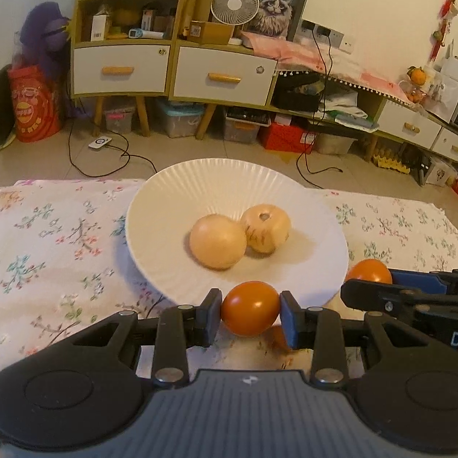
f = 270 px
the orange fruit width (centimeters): 3.3
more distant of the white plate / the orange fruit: white plate
